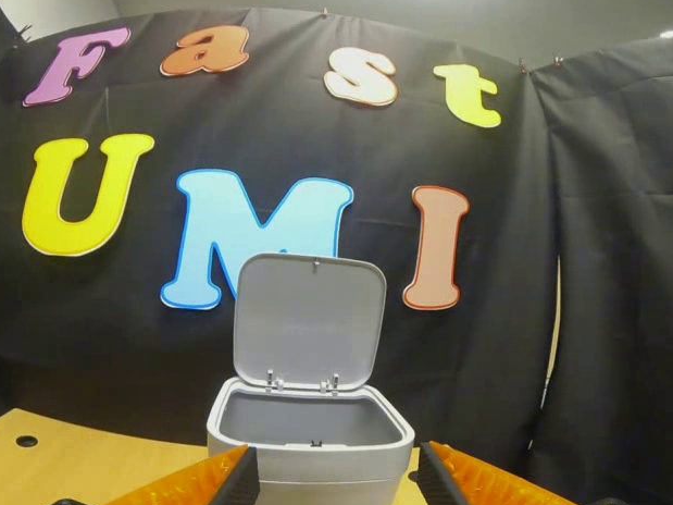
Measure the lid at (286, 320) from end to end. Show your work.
Physical span ≈ 19.9 cm
Endpoints: (235, 316), (379, 328)
Apparent span = sqrt((379 - 235)^2 + (328 - 316)^2) = 144 px
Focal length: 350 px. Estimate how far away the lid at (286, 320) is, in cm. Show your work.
Distance from the camera = focal length * physical span / apparent span = 350 * 19.9 / 144 = 48.4 cm
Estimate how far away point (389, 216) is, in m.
0.716
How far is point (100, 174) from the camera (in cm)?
57.2
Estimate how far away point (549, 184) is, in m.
0.765
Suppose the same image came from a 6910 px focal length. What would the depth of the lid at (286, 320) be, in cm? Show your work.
Distance from the camera = focal length * physical span / apparent span = 6910 * 19.9 / 144 = 954.9 cm
